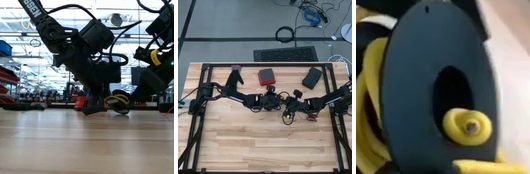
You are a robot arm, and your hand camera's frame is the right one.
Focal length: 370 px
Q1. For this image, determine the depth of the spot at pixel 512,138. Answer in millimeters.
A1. 180 millimeters.

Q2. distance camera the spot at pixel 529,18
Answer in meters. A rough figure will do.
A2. 0.24 meters.

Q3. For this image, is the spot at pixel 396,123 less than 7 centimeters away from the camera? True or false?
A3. False.

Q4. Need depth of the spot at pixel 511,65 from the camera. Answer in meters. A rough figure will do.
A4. 0.21 meters.

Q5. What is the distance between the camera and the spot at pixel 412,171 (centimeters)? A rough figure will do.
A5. 10 centimeters.

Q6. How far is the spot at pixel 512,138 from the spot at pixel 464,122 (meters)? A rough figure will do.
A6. 0.07 meters.

